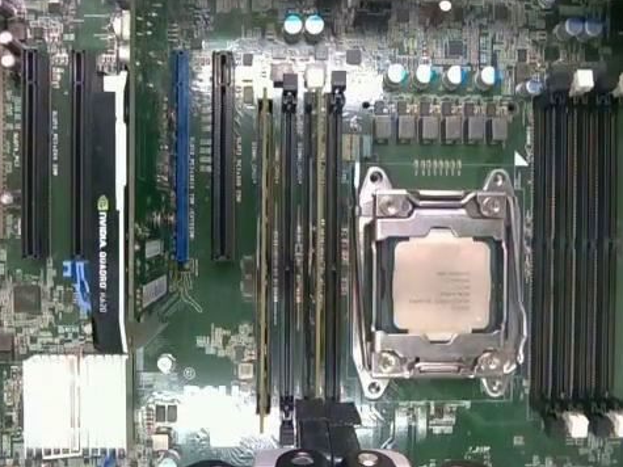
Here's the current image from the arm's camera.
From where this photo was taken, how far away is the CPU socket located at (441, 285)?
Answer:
about 230 mm
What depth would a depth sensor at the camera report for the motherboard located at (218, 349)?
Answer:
about 231 mm
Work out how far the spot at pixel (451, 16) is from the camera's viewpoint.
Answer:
about 234 mm
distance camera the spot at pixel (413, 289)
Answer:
about 230 mm
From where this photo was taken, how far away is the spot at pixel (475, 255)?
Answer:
about 231 mm
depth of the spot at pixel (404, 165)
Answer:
about 235 mm
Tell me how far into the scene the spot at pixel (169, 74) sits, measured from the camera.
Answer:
about 200 mm
